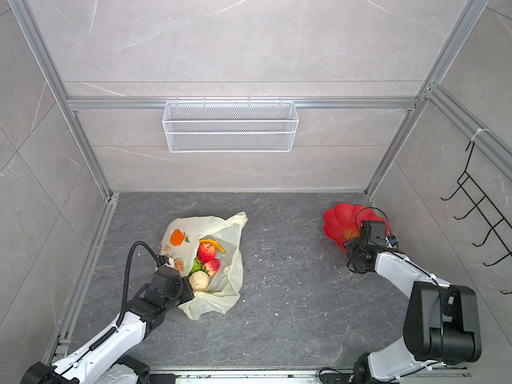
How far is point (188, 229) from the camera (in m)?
0.88
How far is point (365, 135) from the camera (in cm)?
105.8
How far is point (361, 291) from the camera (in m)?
0.94
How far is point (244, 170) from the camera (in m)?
1.17
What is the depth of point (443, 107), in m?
0.82
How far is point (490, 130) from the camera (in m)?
0.71
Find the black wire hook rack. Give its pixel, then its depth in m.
(490, 213), 0.720 m
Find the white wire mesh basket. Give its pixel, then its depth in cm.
(211, 130), 95.4 cm
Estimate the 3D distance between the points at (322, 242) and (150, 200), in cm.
74.0
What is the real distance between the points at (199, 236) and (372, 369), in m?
0.55
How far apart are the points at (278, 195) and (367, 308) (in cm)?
55.4
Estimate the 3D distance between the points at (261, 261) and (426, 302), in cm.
58.4
